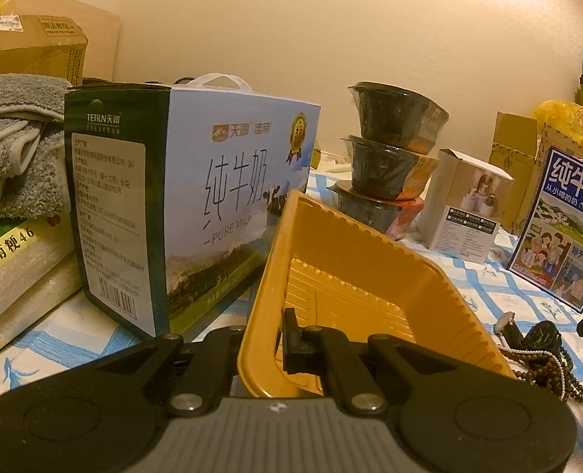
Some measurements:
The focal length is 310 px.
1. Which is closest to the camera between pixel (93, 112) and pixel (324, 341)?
Pixel (324, 341)
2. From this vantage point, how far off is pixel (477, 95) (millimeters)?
Approx. 1108 millimetres
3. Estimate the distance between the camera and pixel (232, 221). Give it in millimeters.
Approx. 247 millimetres
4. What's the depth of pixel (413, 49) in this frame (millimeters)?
Approx. 1038 millimetres
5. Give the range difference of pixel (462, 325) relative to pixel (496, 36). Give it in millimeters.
Approx. -723 millimetres
